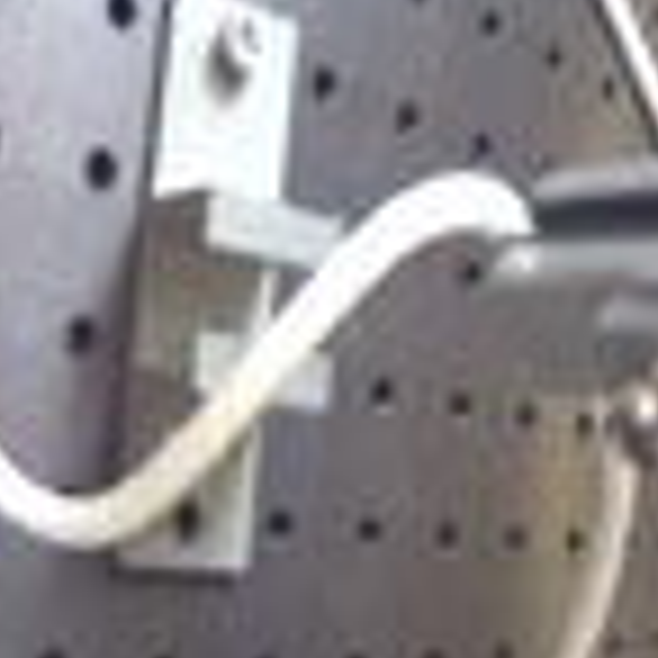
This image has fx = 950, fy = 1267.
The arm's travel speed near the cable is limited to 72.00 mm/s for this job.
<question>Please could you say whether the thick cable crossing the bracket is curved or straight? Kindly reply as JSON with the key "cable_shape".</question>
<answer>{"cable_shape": "curved"}</answer>
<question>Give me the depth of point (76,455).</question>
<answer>6.9 inches.</answer>
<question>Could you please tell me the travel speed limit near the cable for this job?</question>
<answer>The travel speed limit near the cable is 72.00 mm/s.</answer>
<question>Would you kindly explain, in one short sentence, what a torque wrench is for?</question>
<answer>A torque wrench tightens a fastener to a chosen torque.</answer>
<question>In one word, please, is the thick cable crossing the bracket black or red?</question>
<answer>White</answer>
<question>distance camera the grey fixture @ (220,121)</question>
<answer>7.4 inches.</answer>
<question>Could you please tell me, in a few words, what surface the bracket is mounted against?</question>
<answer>A grey panel with holes</answer>
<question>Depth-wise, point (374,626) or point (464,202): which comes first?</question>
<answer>Point (464,202).</answer>
